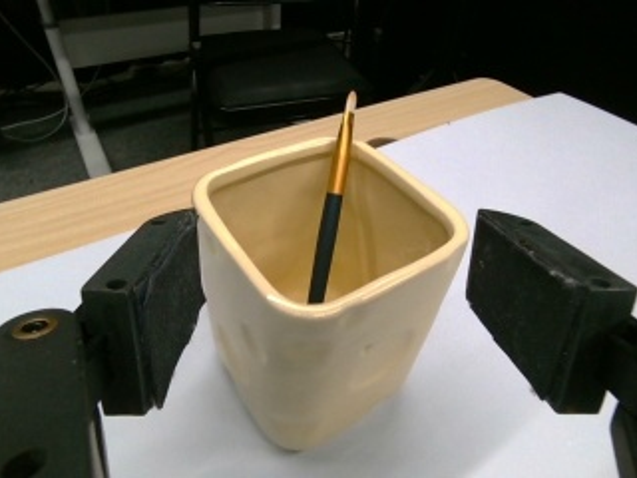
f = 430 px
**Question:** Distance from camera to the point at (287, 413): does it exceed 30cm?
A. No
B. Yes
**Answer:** A

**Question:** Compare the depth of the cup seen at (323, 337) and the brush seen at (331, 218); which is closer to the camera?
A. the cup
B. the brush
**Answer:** A

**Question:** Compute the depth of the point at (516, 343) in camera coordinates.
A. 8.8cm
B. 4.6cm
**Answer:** A

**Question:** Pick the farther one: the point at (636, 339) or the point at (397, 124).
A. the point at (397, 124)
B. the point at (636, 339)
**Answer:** A

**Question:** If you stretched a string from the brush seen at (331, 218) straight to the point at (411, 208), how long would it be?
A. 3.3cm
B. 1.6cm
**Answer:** A

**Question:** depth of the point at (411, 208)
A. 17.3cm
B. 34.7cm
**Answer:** A

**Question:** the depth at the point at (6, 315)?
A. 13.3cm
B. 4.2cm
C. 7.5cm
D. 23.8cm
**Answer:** D

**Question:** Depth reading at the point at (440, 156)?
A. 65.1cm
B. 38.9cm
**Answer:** B

